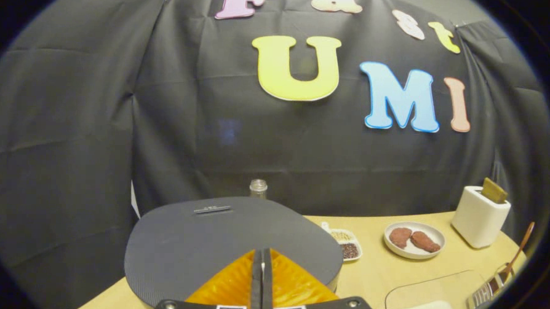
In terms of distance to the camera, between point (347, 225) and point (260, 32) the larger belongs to point (260, 32).
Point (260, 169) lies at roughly 0.741 m from the camera.
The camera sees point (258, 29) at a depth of 0.681 m.
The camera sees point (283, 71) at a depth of 0.685 m.
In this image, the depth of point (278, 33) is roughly 0.680 m.
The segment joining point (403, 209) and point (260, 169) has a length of 0.674 m.
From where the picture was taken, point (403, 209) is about 0.720 m away.
